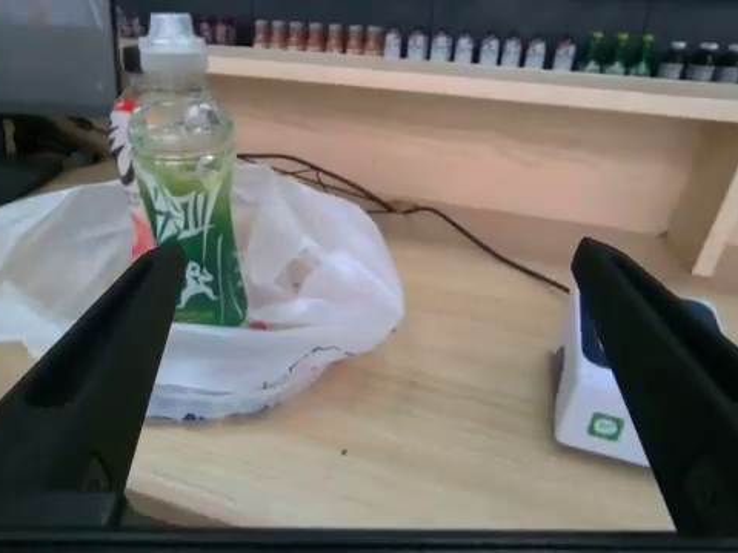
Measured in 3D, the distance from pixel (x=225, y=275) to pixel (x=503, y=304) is 24.8 cm.
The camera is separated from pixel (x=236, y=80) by 64.1 cm.
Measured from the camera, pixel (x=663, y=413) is 9.2 cm away.
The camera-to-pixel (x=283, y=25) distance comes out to 184.1 cm.
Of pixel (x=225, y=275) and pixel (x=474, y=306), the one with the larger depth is pixel (x=474, y=306).
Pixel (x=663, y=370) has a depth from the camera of 9.2 cm.
